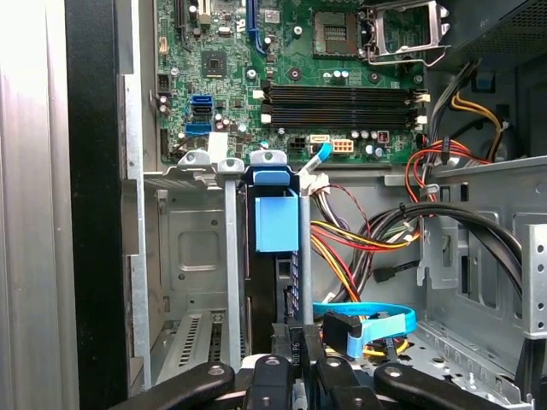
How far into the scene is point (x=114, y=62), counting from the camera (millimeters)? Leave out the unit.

134

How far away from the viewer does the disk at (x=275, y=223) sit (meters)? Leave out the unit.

0.161

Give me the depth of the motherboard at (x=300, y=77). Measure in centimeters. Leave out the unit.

30.1

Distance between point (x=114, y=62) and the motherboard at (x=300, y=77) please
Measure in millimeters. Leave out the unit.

197

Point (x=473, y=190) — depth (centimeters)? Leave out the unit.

26.0

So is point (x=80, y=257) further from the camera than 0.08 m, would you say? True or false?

true

